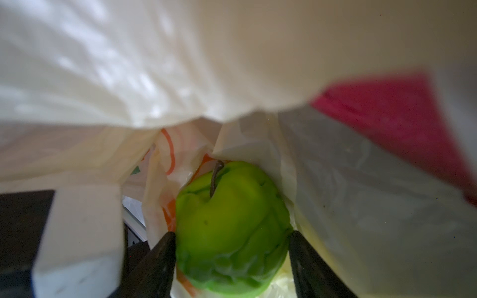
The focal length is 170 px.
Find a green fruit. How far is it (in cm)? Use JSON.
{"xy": [234, 230], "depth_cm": 8.4}
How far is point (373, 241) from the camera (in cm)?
9.3
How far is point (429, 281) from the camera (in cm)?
8.1
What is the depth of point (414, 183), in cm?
8.0
